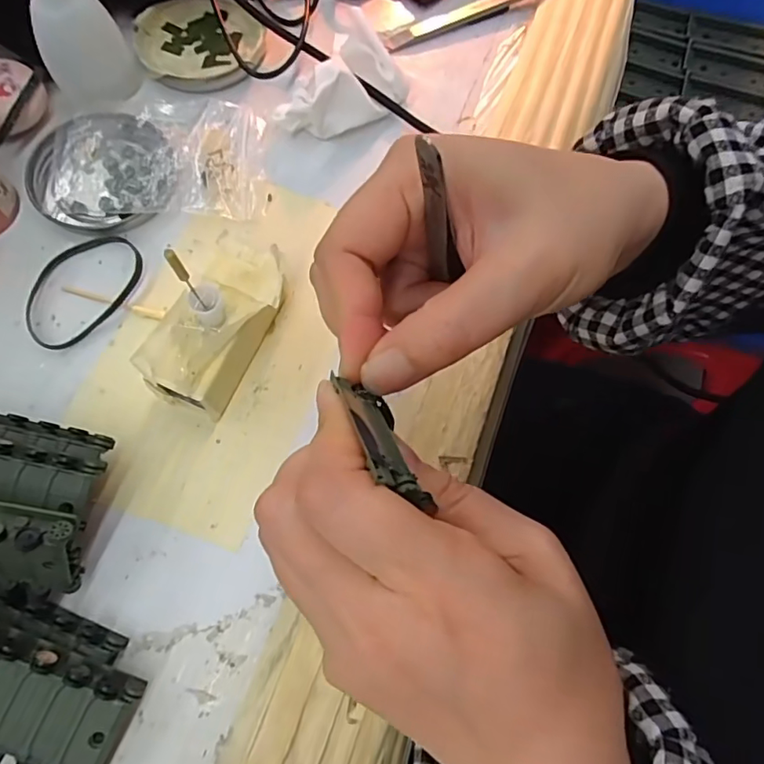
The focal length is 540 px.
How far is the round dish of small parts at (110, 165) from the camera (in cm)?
30.6
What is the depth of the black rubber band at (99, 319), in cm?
28.7
